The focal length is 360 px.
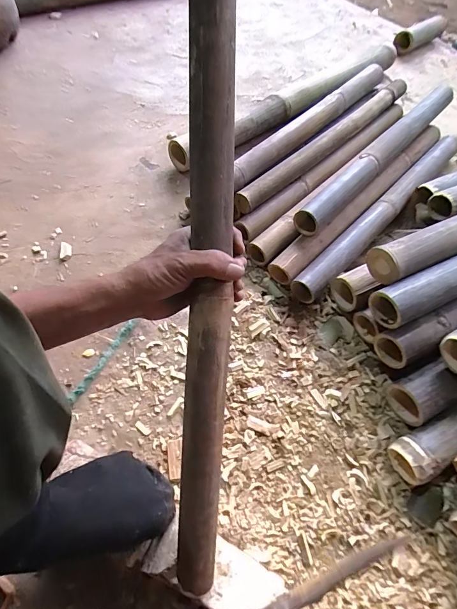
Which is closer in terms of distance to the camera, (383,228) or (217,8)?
(217,8)

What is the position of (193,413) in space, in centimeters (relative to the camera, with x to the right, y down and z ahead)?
(-3.8, 11.6, 39.2)

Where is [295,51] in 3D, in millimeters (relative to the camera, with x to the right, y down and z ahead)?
(220, -832, 1135)

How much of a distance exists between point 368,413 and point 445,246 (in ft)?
0.991

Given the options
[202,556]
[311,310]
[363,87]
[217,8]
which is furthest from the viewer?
[363,87]

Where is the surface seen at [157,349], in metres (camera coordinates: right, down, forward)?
(-0.125, 0.078, 0.629)

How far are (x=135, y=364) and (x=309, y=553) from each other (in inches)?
14.51

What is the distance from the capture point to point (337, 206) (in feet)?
2.399

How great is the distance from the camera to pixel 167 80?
1014 mm

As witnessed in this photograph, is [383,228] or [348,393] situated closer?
[348,393]

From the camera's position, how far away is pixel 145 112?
3.077ft

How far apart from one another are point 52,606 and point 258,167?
789 millimetres

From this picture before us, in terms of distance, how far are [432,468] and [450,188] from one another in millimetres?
539

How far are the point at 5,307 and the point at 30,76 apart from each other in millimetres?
1044

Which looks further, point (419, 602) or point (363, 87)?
point (363, 87)

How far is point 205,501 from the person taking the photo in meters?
0.402

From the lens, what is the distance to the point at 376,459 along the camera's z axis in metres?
0.581

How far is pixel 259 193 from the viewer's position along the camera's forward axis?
2.376 feet

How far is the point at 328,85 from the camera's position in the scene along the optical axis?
0.955 metres

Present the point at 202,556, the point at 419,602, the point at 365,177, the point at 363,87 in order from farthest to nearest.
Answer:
the point at 363,87, the point at 365,177, the point at 419,602, the point at 202,556

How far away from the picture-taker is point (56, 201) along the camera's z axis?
753 millimetres

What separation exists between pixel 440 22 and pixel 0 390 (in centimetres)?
168.5

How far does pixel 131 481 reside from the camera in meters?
0.462
